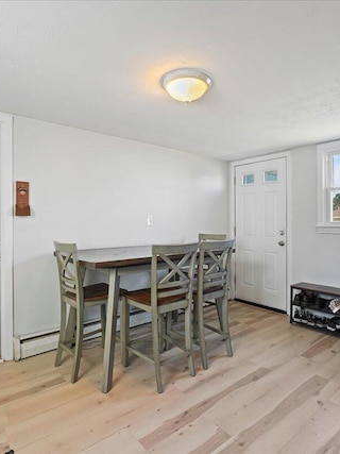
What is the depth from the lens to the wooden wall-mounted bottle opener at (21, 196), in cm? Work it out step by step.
Edges: (22, 181), (22, 216)
Physical span across the line of sight ≈ 31.5 cm
Span in pixels = 216 − 181 = 35 px
Focal length ≈ 290 px
Depth = focal length × physical span ÷ span in pixels = 290 × 31.5 ÷ 35 = 261.0 cm
